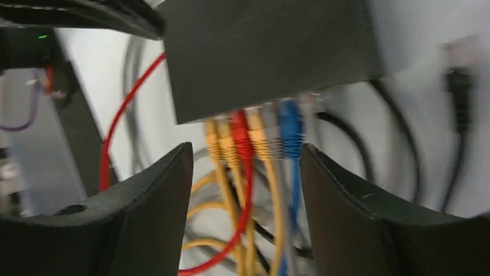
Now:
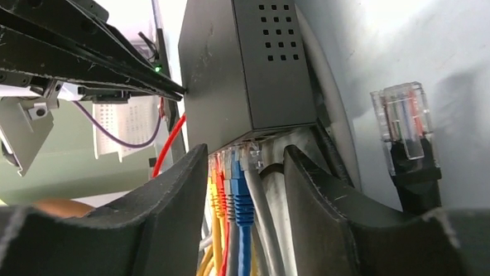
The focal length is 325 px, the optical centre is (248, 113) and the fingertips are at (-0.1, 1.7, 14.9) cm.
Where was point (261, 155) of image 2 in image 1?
[326, 99]
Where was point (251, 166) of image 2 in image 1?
[313, 109]
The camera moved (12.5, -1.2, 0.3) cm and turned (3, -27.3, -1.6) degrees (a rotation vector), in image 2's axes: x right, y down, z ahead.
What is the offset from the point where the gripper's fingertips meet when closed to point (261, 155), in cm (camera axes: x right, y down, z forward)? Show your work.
Same point in image 1: (326, 99)
Lens distortion: small
Corrected for the turn = (326, 99) rotated by (-3, 27.3, 1.6) degrees = (529, 120)
Parallax in x = 529 − 261 = 268 px
Pixels from centre = 529 − 248 = 281 px
Depth = (focal length × move right − pixels from centre × move ahead) ÷ parallax = (325 × 12.5 − 281 × 0.3) ÷ 268 = (4062.5 − 84.3) ÷ 268 = 3978.2 ÷ 268 = 14.8 cm
Right of the camera = (x − centre x) × depth ÷ focal length = (261 − 248) × 14.8 ÷ 325 = 0.6 cm
Down from the camera = (y − centre y) × depth ÷ focal length = (155 − 113) × 14.8 ÷ 325 = 1.9 cm
From the fingertips = (right, down, depth) − fingertips = (0.6, 1.9, 14.8) − (-0.1, 1.7, 14.9) = (0.7, 0.2, -0.1) cm
Would the fingertips close on that exact spot? yes
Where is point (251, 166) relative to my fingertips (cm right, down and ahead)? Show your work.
Same point in image 1: (313, 109)
Lens distortion: small
Corrected for the turn = (313, 109) rotated by (-3, 27.3, 1.6) degrees = (508, 132)
Parallax in x = 508 − 251 = 257 px
Pixels from centre = 508 − 248 = 260 px
Depth = (focal length × move right − pixels from centre × move ahead) ÷ parallax = (325 × 12.5 − 260 × 0.3) ÷ 257 = (4062.5 − 78) ÷ 257 = 3984.5 ÷ 257 = 15.5 cm
Right of the camera = (x − centre x) × depth ÷ focal length = (251 − 248) × 15.5 ÷ 325 = 0.1 cm
Down from the camera = (y − centre y) × depth ÷ focal length = (166 − 113) × 15.5 ÷ 325 = 2.5 cm
From the fingertips = (right, down, depth) − fingertips = (0.1, 2.5, 15.5) − (-0.1, 1.7, 14.9) = (0.2, 0.8, 0.6) cm
Would the fingertips close on that exact spot? yes
